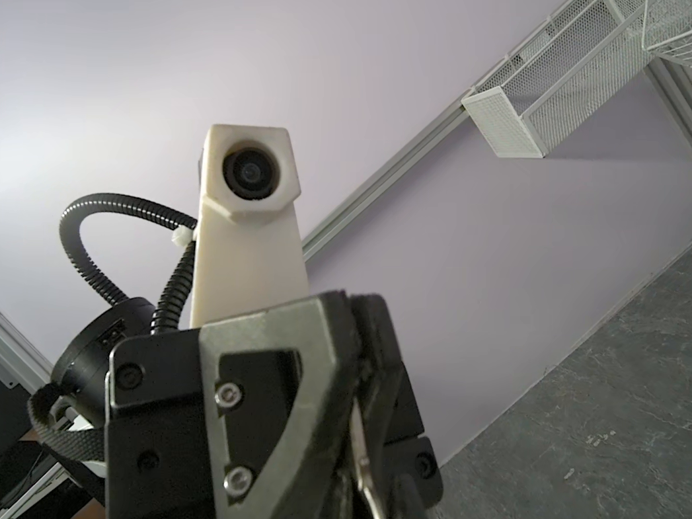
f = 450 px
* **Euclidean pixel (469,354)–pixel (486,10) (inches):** 20
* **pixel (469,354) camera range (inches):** 29
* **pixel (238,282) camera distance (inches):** 7
